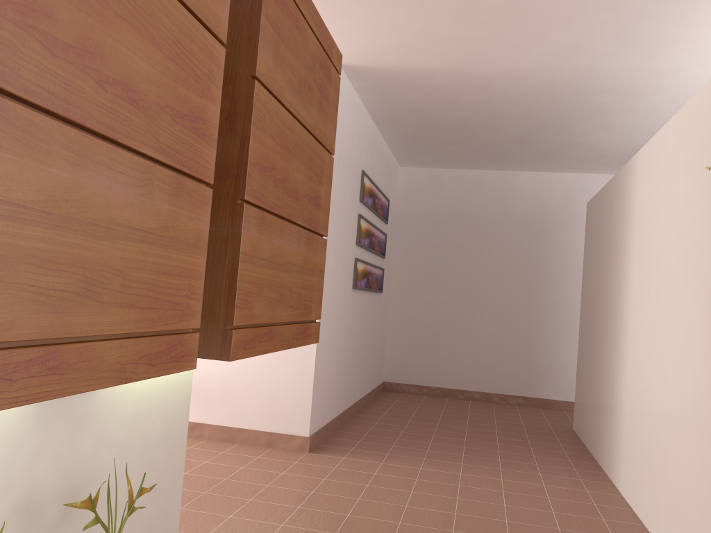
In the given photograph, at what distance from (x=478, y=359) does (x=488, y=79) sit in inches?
135

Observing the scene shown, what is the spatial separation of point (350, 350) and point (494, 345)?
2.26 m

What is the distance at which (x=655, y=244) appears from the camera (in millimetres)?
3170

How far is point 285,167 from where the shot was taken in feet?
6.41

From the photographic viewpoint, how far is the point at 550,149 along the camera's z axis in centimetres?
567

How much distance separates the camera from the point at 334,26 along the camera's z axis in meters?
3.44

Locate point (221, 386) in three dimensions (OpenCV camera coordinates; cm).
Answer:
(-88, 79, 402)

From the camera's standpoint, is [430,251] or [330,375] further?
[430,251]

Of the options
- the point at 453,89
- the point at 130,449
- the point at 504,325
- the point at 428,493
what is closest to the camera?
the point at 130,449

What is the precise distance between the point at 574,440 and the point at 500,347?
176cm

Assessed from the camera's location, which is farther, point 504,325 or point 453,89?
point 504,325

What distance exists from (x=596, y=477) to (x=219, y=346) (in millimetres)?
3081

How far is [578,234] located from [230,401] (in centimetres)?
421

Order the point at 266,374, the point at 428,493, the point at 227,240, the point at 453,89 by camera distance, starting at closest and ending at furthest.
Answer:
the point at 227,240
the point at 428,493
the point at 266,374
the point at 453,89

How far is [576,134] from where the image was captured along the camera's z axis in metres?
5.15

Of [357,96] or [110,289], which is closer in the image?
[110,289]

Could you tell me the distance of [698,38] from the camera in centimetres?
324

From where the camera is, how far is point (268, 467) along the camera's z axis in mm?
3479

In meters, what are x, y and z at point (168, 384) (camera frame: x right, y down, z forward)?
(-0.63, 0.39, 2.07)

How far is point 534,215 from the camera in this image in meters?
6.60

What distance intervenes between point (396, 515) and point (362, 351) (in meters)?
2.60

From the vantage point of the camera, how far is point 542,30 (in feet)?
10.8

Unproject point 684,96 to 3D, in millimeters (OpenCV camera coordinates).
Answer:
(2181, -1128, 4076)
